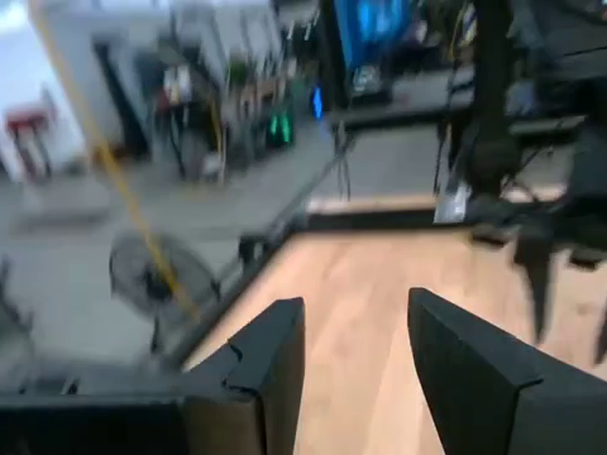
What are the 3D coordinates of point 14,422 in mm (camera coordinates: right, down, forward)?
(-25, 17, 36)

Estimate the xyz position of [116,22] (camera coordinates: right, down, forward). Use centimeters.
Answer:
(-211.3, -233.1, 468.3)

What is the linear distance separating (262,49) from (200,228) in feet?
9.329

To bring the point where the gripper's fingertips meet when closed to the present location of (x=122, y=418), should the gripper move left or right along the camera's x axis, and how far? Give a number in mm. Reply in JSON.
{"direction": "left", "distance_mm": 29}

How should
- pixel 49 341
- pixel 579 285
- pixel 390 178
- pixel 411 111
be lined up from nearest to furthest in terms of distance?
1. pixel 579 285
2. pixel 411 111
3. pixel 49 341
4. pixel 390 178

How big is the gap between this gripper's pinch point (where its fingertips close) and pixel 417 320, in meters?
0.020

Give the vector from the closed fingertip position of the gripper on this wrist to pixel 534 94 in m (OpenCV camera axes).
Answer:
(0.194, -0.140, 0.251)

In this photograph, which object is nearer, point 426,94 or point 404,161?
point 426,94

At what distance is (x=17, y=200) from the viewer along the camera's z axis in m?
4.708

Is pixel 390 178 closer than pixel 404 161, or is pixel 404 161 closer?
pixel 390 178

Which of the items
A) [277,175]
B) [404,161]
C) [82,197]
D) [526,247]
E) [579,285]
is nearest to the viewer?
[526,247]

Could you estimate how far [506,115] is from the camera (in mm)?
613

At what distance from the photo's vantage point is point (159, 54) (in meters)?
4.138

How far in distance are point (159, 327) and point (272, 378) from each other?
220.0 centimetres

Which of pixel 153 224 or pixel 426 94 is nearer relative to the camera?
pixel 426 94

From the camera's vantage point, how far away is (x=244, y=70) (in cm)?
508.3

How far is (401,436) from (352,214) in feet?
1.658

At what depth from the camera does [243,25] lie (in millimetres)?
5026

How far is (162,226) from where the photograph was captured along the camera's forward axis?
3625mm

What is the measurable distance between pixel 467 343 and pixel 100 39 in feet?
18.397

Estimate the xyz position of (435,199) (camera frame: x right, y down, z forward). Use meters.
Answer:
(0.262, -0.056, 0.804)

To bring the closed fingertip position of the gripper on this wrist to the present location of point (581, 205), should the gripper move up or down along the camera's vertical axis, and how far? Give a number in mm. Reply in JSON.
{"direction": "up", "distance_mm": 36}

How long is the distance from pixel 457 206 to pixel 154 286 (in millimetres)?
1445

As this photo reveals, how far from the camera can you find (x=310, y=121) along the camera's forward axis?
5.772 metres

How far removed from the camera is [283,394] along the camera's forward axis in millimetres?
76

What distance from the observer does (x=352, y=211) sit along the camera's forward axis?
837 millimetres

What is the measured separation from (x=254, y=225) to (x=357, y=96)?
2.164 metres
